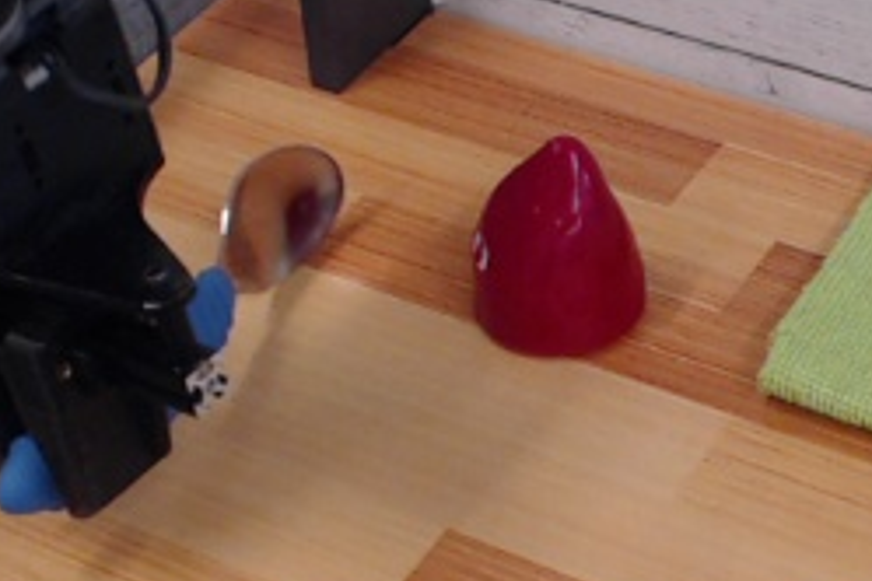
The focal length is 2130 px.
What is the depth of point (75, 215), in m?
0.418
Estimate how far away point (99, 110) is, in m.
0.417
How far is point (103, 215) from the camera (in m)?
0.416
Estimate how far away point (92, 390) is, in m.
0.424
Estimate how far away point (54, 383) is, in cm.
41.6
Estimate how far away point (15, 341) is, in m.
0.415
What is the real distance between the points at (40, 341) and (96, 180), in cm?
3.5
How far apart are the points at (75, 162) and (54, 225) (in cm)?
1.3
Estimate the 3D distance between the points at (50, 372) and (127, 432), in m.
0.036
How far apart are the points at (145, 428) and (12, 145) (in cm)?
7.4
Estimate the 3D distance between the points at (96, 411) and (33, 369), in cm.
2.5
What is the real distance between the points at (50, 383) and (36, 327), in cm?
1.1
